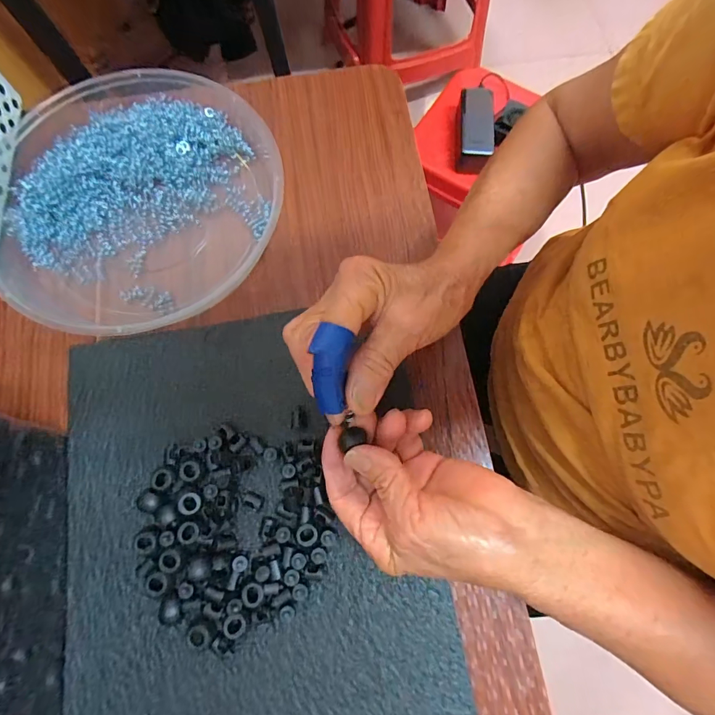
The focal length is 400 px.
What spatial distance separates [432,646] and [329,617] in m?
0.068

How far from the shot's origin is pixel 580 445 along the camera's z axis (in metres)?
0.289

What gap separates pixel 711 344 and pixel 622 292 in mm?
60

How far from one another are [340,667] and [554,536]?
0.521 feet

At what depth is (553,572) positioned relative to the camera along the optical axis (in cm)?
20.6

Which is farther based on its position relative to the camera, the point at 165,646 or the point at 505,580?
the point at 165,646

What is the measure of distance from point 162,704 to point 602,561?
275 millimetres

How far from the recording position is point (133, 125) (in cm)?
35.1

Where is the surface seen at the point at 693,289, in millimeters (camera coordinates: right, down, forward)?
(176, -36, 199)

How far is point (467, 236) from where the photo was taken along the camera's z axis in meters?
0.256

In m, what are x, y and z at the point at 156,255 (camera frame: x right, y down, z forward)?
(-0.166, -0.085, 0.342)

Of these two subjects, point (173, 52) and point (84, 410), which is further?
point (173, 52)

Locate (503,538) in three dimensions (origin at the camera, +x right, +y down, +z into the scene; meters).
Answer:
(0.074, 0.091, 0.204)

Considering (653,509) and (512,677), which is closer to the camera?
(653,509)

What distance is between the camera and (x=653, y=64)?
0.716 ft

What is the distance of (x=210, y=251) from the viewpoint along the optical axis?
1.124ft

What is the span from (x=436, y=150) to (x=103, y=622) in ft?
2.336

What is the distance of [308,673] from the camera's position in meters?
0.263

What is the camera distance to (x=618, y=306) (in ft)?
0.802

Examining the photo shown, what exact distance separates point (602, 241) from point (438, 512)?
20.2 centimetres

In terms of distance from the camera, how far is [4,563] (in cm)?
24.4

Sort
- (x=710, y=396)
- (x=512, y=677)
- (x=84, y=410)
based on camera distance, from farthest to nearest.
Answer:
1. (x=84, y=410)
2. (x=512, y=677)
3. (x=710, y=396)

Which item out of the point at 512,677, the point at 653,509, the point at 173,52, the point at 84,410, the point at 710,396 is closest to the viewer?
the point at 710,396
